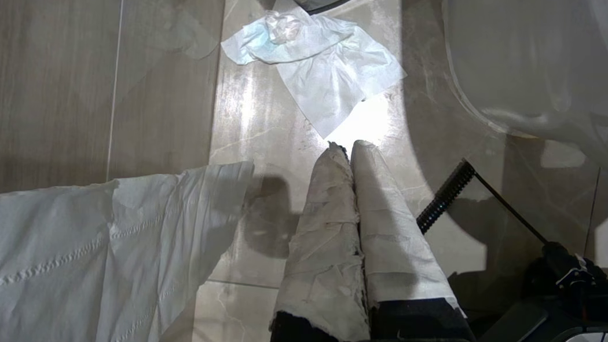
more distant: the large white sheet seen at (58, 264) or the crumpled tissue seen at (318, 72) = crumpled tissue
pixel (403, 133) vs pixel (11, 68) farther = pixel (403, 133)
3D dist pixel (403, 133) to the large white sheet seen at (58, 264) (cm) = 54.0
nearer item, pixel (442, 47) vs pixel (80, 283) = pixel (80, 283)
pixel (217, 189) z distance from camera (cm) = 30.3
sensor-to-pixel (8, 70) distance (cm) = 22.0
